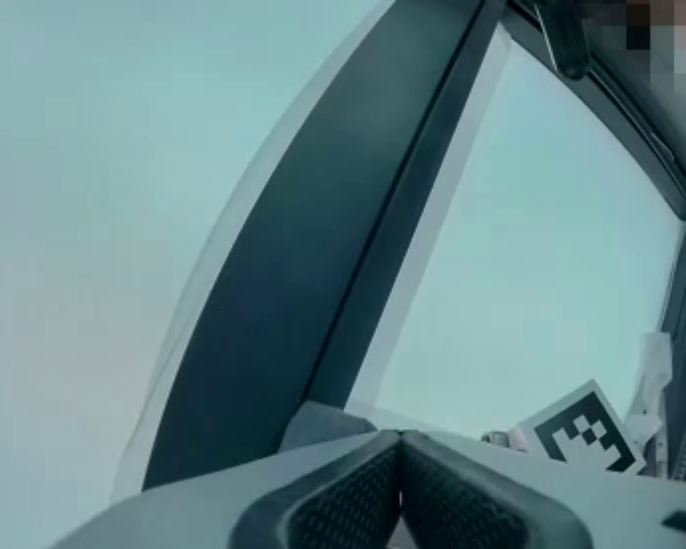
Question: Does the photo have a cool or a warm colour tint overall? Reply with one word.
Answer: Cool

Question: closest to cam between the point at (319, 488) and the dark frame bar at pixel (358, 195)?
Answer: The point at (319, 488).

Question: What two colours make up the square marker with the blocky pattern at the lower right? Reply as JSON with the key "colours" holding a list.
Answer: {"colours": ["black", "white"]}

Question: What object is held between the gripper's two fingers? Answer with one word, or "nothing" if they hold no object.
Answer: Nothing

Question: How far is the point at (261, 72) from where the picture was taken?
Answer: 0.35 metres.

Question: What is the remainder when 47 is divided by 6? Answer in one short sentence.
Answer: The remainder is 5.

